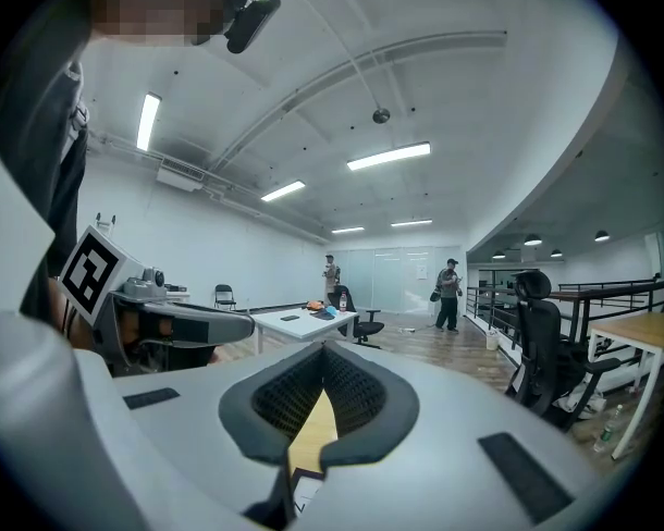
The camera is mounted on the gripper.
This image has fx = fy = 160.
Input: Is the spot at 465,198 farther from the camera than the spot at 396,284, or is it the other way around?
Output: The spot at 396,284.
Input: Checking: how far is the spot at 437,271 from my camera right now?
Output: 499 cm.
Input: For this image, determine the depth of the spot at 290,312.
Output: 156 cm.
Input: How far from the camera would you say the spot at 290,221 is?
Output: 528 cm.
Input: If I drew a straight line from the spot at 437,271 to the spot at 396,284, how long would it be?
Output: 144 cm.
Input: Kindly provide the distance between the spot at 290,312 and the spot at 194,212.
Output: 369 cm.
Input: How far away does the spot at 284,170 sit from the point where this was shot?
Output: 360 cm.
